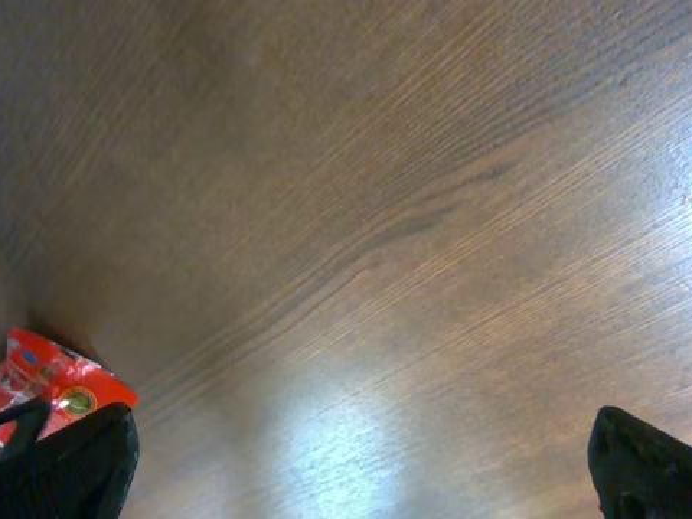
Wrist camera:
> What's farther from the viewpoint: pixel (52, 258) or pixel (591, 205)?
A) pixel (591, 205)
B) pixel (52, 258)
B) pixel (52, 258)
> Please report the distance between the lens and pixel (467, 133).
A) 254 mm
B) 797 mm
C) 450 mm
A) 254 mm
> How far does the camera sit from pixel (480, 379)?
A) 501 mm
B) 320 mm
B) 320 mm
